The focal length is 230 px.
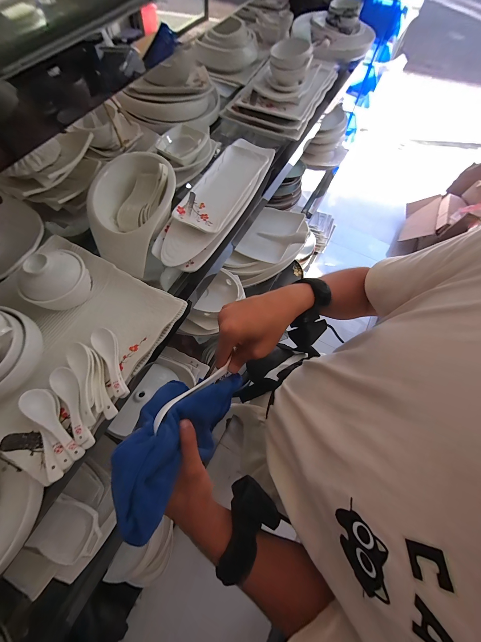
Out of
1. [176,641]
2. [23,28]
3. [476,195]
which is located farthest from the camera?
[476,195]

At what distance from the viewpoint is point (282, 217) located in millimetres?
925

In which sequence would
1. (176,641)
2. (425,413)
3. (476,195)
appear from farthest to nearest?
(476,195) → (176,641) → (425,413)

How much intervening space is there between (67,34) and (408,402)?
2.386 feet

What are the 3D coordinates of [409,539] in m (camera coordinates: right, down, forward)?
(0.113, 0.145, 0.155)

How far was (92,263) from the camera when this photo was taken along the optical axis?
46.9cm

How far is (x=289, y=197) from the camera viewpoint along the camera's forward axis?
1.041 m

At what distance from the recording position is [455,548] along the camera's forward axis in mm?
136

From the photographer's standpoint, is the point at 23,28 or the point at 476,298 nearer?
the point at 476,298

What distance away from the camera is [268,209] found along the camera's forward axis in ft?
3.021

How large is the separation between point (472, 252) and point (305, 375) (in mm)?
238

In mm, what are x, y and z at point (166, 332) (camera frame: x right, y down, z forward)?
(-138, 21, 436)

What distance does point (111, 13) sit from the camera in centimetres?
37.3

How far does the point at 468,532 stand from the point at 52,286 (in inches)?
21.30

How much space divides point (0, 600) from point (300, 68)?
1540 millimetres

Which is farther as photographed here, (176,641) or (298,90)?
(176,641)

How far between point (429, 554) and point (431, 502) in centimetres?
2.8

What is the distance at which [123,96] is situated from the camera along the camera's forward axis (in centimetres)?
66.3

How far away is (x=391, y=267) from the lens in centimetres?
31.9

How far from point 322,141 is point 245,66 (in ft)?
1.380

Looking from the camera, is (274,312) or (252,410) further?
(252,410)

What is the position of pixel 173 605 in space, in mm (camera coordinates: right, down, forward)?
(-333, 1406, 1150)

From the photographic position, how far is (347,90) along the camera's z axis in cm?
174.0
